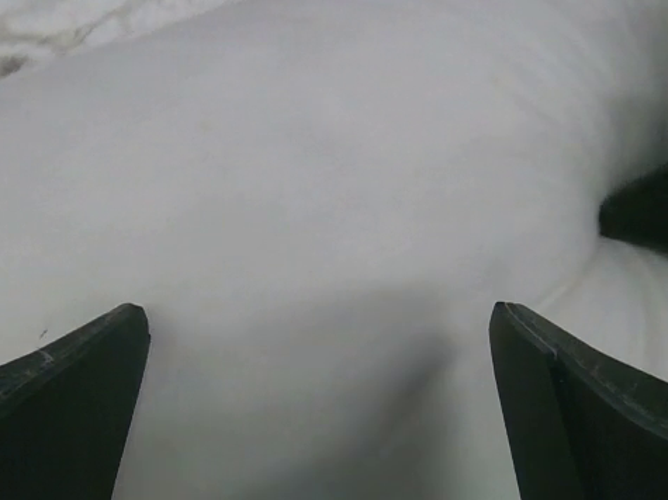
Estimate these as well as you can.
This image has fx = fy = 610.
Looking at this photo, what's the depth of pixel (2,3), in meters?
Approx. 0.371 m.
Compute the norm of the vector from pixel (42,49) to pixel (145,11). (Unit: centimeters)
Approx. 6.6 cm.
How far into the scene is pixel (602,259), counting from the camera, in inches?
Approx. 10.3 in.
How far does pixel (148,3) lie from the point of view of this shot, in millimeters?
Approx. 383 mm.
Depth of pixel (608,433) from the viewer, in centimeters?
Approx. 8.5 cm.
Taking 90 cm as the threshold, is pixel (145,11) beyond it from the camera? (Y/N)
N.
